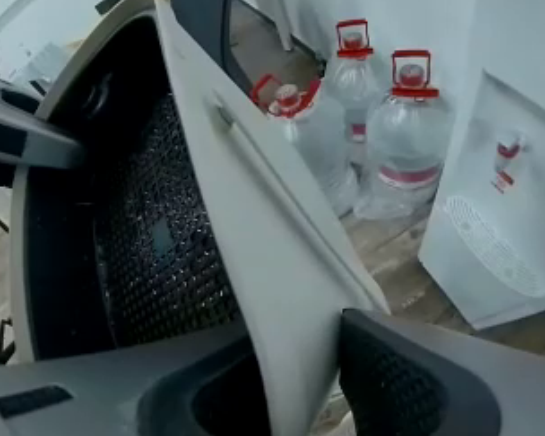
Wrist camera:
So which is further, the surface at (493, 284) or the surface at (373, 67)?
surface at (373, 67)
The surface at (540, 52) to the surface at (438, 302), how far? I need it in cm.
79.0
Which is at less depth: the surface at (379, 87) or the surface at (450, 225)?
surface at (450, 225)
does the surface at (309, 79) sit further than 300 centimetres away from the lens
no
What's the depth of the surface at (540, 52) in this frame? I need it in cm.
13.6
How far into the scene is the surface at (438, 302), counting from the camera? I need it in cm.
74.3
